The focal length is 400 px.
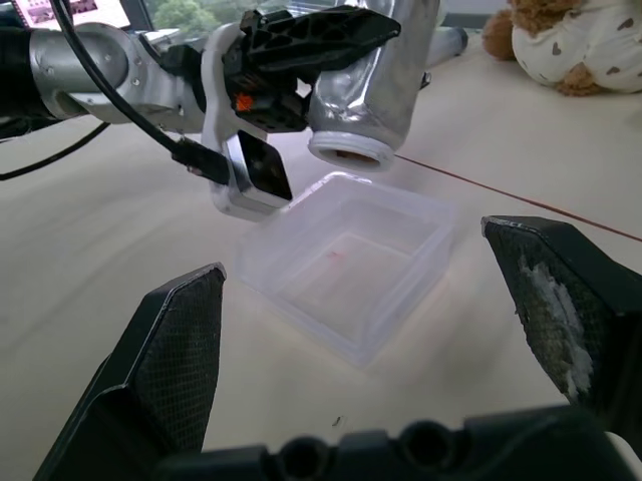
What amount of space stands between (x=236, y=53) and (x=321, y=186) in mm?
112

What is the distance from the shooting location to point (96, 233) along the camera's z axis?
322 mm

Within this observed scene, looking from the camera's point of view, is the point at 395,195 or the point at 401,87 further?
the point at 395,195

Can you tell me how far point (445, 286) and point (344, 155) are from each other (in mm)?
93

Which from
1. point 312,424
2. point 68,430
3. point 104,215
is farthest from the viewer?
point 104,215

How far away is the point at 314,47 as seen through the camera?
6.95 inches

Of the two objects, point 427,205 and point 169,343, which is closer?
point 169,343

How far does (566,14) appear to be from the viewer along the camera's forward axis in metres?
0.368

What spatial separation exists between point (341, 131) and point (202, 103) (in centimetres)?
10.2

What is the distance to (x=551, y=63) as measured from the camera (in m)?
0.401

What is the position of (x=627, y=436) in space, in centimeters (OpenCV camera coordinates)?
(4.7, 3.0, 5.9)

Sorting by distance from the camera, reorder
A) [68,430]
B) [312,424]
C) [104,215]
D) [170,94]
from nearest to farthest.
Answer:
[68,430] < [312,424] < [170,94] < [104,215]

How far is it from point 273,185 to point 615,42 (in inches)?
13.95

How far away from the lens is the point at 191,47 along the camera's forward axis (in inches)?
9.37

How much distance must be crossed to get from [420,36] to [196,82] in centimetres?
13.3

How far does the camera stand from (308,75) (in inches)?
7.72

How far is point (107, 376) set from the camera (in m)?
0.060

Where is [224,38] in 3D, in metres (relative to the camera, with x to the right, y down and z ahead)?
(-0.048, -0.106, 0.203)

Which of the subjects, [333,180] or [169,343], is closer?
[169,343]

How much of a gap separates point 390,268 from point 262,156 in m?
0.101

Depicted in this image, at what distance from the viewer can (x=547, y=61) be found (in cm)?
40.3

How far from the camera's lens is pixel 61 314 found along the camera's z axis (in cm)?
25.3

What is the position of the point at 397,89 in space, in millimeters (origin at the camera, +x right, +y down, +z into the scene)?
(38, -71, 184)
